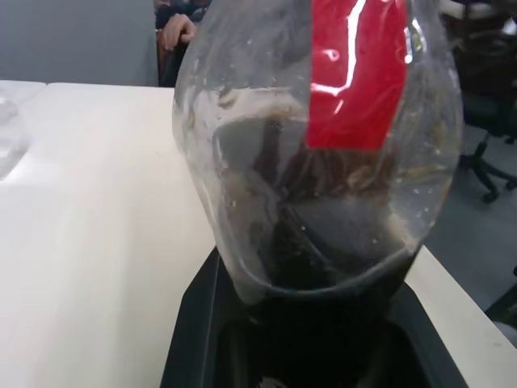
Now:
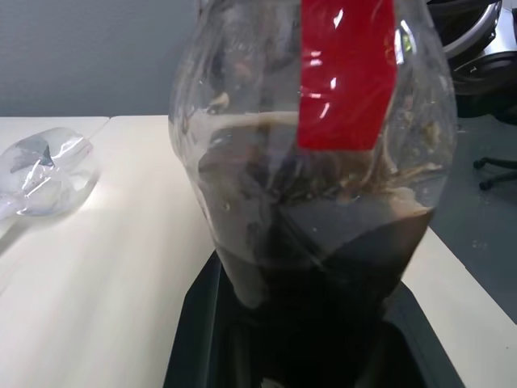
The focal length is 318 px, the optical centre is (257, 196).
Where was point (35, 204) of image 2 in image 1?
out of view
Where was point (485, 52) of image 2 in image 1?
moved
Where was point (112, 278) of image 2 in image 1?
[39, 264]
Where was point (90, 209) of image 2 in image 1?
[14, 184]
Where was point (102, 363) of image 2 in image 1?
[19, 369]
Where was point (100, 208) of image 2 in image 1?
[28, 183]
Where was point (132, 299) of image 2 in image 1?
[64, 289]
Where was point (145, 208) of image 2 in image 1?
[85, 185]
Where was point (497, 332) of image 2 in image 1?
[460, 313]
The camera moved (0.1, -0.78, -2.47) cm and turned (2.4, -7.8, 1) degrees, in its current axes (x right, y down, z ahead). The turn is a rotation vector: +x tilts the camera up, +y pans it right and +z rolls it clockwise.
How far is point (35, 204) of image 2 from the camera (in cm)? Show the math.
In image 1: out of view, so can't triangulate
Depth by eye ~ 25.1 cm
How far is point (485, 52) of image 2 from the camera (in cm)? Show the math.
In image 1: it moved, so can't triangulate
Depth by eye ~ 18.8 cm
